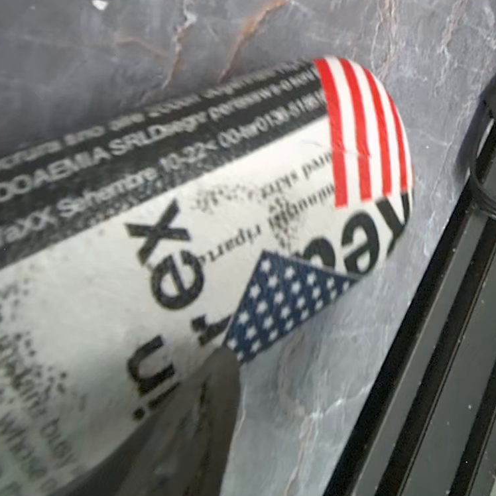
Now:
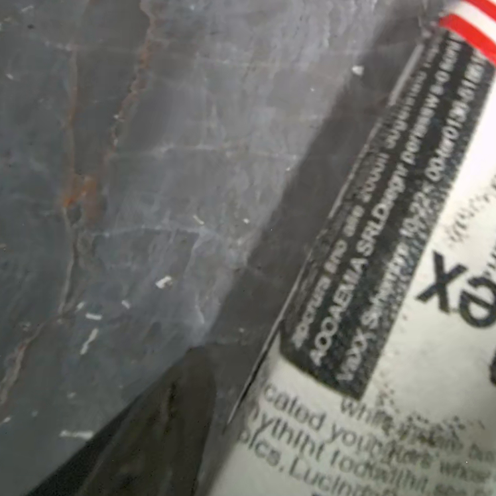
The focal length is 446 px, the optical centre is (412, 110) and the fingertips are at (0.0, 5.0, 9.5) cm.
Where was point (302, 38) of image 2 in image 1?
out of view
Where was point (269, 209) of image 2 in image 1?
out of view
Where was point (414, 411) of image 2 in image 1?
[28, 331]
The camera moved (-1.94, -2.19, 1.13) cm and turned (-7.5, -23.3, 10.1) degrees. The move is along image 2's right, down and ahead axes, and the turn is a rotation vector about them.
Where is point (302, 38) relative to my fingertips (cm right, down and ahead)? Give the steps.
Match in image 1: out of view, so can't triangulate
Estimated depth ≈ 12.5 cm
Right of the camera = (x - centre x) * depth / focal length = (302 - 412) * 12.5 / 446 = -3.1 cm
Down from the camera = (y - centre y) * depth / focal length = (38 - 110) * 12.5 / 446 = -2.0 cm
From the fingertips = (right, down, depth) - fingertips = (-3.1, -2.0, 12.5) - (0.0, 5.0, 9.5) = (-3.1, -7.0, 3.0) cm
Between the fingers? no
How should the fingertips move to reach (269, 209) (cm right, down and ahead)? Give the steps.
Match in image 1: out of view, so can't triangulate
Estimated depth ≈ 12.0 cm
Right of the camera ≈ -3.9 cm
Down from the camera ≈ 2.5 cm
From the fingertips = (right, down, depth) - fingertips = (-3.9, 2.5, 12.0) - (0.0, 5.0, 9.5) = (-3.9, -2.5, 2.5) cm
Between the fingers? no
